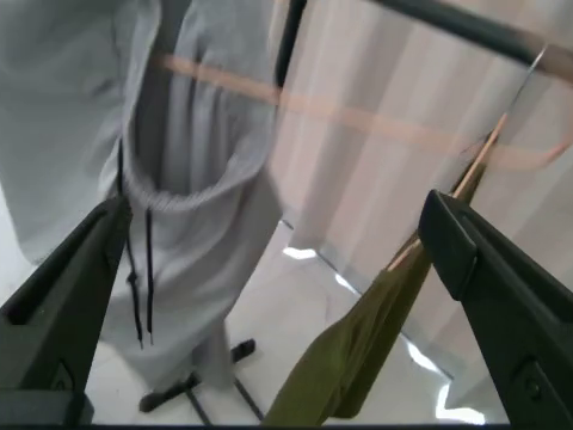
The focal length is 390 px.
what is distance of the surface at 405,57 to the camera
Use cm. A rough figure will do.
From the viewpoint of this photo, the surface at 405,57 is 119 centimetres away.
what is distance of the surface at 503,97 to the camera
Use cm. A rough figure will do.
From the viewpoint of this photo, the surface at 503,97 is 101 centimetres away.
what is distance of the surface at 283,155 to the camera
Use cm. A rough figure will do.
From the viewpoint of this photo, the surface at 283,155 is 170 centimetres away.
